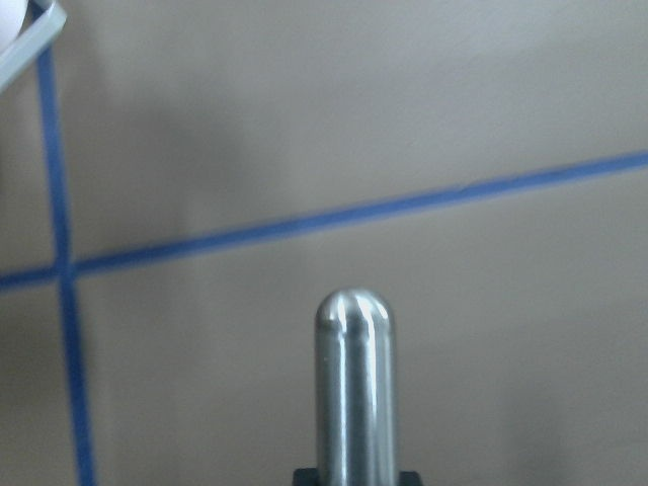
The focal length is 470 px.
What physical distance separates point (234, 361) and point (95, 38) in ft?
0.84

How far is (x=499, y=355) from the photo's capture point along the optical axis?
32.6cm

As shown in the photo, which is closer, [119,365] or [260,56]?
[119,365]

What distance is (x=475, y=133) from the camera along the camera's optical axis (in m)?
0.36

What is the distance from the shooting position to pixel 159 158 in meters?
0.34

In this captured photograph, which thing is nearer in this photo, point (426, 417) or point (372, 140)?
point (426, 417)

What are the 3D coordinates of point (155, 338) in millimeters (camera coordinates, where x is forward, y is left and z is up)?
(313, 112, -62)

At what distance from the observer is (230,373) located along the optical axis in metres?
0.31

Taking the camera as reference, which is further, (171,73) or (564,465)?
(171,73)

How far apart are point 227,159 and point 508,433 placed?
0.893ft

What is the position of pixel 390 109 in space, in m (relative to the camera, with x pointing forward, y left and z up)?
(0.361, -0.050, 0.104)

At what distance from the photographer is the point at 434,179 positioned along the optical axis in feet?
1.16

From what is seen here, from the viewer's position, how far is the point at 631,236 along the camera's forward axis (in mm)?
354

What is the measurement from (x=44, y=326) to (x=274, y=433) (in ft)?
0.55

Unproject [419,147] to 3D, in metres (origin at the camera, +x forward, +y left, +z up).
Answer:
(0.357, -0.072, 0.075)

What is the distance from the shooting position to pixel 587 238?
1.151 feet

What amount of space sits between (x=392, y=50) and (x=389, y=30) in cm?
1.7

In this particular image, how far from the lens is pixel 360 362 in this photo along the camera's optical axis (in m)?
0.12

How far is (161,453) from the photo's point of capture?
29.8 centimetres

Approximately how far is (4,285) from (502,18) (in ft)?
1.39

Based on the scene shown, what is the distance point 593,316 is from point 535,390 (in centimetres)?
7.0
